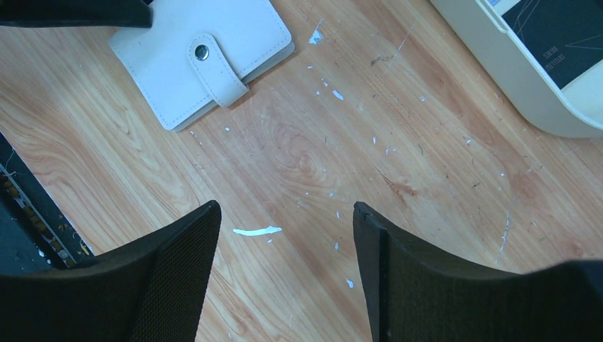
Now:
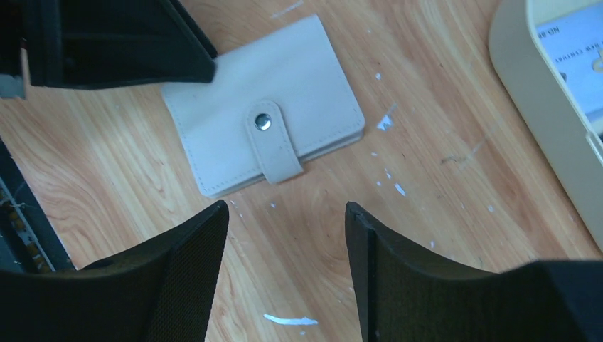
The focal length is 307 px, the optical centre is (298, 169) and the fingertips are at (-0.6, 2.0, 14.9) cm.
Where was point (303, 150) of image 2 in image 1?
[243, 72]
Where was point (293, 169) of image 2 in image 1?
[239, 90]
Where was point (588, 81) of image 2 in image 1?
out of view
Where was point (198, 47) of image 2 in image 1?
out of view
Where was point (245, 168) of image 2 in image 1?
[197, 98]
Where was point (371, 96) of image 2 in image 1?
[300, 15]
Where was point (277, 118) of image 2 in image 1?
[213, 47]
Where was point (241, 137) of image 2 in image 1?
[187, 70]
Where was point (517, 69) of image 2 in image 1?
out of view
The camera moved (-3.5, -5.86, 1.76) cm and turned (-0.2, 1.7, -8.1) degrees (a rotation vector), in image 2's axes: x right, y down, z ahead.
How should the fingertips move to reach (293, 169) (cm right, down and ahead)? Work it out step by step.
Match in image 1: (239, 90)
Lens distortion: small
With the camera's turn undone = (239, 90) rotated by (0.2, -1.7, 8.1) degrees = (241, 80)
Parallax in y = 80 - 169 = -89 px
Pixels from centre = 80 - 169 = -89 px
Depth = (focal length * move down - pixels from centre * move ahead) / parallax = (307 * (-5.86) - (-89) * 1.76) / (-89) = (-1799.02 - (-156.64)) / (-89) = -1642.38 / (-89) = 18.5 cm
Right of the camera = (x - centre x) * depth / focal length = (293 - 298) * 18.5 / 307 = -0.3 cm
Down from the camera = (y - centre y) * depth / focal length = (169 - 169) * 18.5 / 307 = 0.0 cm
Offset = (right, down, depth) - fingertips = (-0.3, 0.0, 18.5) - (-0.6, 2.0, 14.9) = (0.3, -2.0, 3.6) cm
Between the fingers? no
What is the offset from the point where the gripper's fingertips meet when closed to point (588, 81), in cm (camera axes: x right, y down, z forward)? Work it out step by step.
Match in image 1: out of view, so can't triangulate
Estimated depth ~ 16.5 cm
Right of the camera ~ 15.8 cm
Down from the camera ~ -4.8 cm
Offset = (right, down, depth) - fingertips = (15.8, -4.8, 16.5) - (-0.6, 2.0, 14.9) = (16.4, -6.8, 1.6) cm
Between the fingers? no
